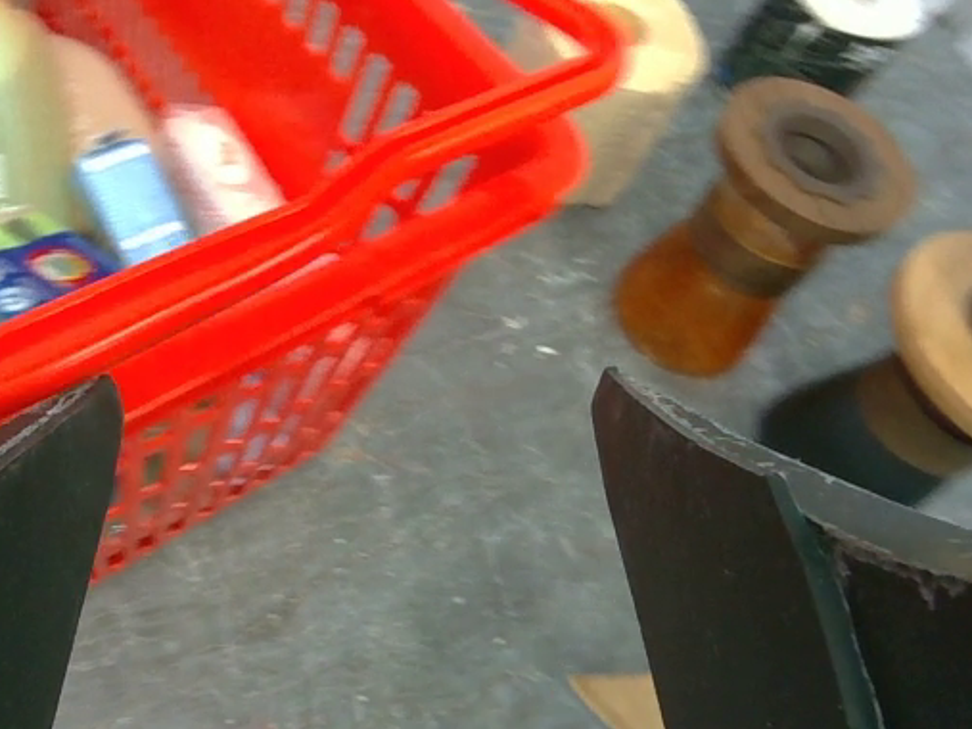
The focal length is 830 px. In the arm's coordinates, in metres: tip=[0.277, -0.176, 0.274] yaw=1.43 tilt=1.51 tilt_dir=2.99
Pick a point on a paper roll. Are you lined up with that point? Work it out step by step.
Paper roll: at (622, 119)
Going straight down, the gripper lands at: (248, 685)
Gap right in the picture ≈ 0.182 m
Gap up in the picture ≈ 0.288 m
Picture right, in the arm's axes = (cos(yaw), sin(yaw)) = (cos(1.43), sin(1.43)) = (0.140, 0.990)
Picture up, in the arm's axes = (-sin(yaw), cos(yaw)) = (-0.990, 0.140)
Move = gap right · picture right + gap up · picture up = 0.182 · (0.140, 0.990) + 0.288 · (-0.990, 0.140) = (-0.260, 0.221) m
Target = tip + move = (0.277, -0.176) + (-0.260, 0.221) = (0.017, 0.045) m
Length of the move = √((-0.260)² + 0.221²) = 0.341 m
Lined up (within 0.02 m)? 0.341 ≥ 0.02, so no
